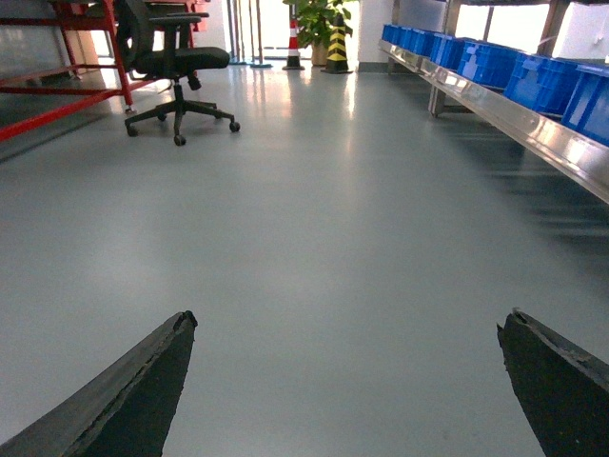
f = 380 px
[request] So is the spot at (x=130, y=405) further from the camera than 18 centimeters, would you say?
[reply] no
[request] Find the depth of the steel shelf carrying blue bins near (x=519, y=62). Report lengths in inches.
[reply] approximately 54.4 inches
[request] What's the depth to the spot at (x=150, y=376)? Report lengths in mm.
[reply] approximately 80 millimeters
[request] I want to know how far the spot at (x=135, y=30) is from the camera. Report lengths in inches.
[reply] approximately 74.1 inches
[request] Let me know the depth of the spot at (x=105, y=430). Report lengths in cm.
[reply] approximately 6.8 centimeters
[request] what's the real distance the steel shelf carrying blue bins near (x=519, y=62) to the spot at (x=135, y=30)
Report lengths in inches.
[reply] approximately 68.7 inches
